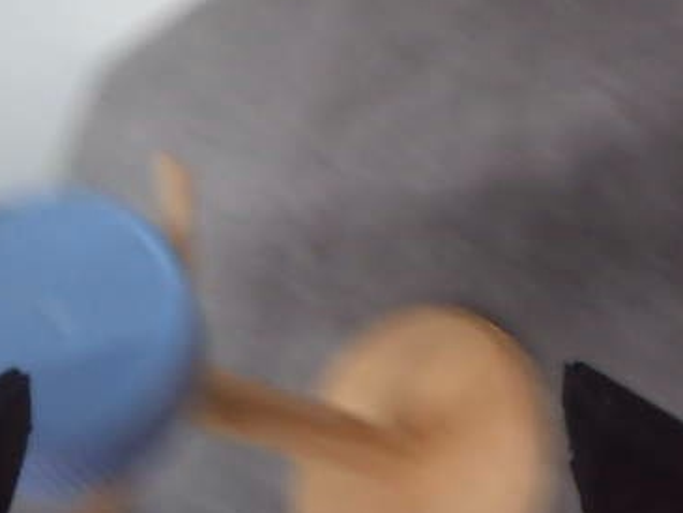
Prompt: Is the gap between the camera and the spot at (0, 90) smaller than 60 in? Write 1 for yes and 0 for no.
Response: 1

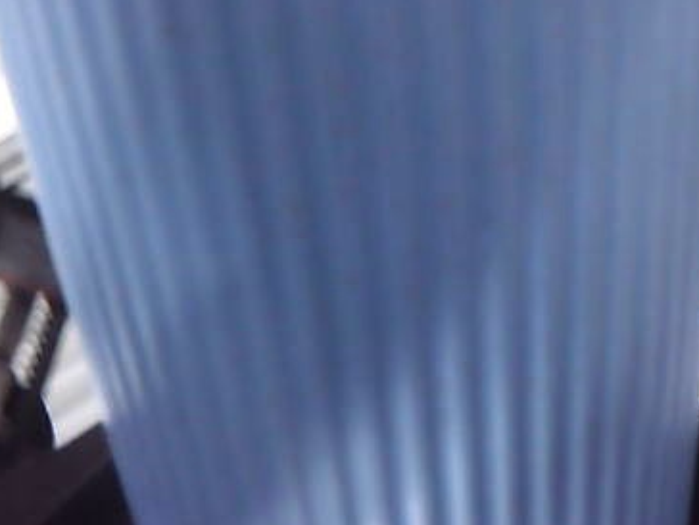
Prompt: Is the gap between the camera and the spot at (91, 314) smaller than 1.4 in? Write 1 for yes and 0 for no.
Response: 0

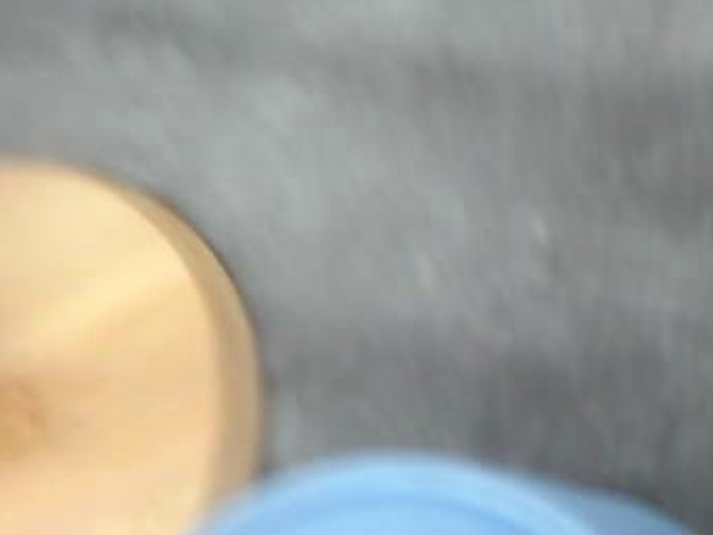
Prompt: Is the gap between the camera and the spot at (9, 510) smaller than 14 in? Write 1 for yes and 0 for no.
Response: 1

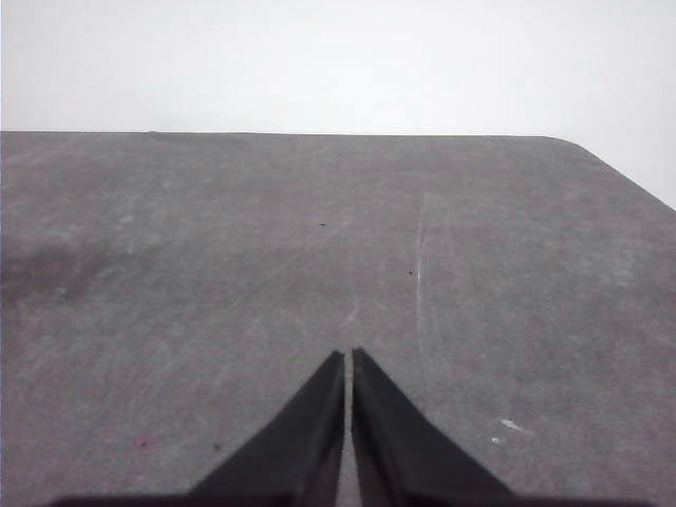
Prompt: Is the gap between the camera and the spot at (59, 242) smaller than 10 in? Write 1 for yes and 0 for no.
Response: 0

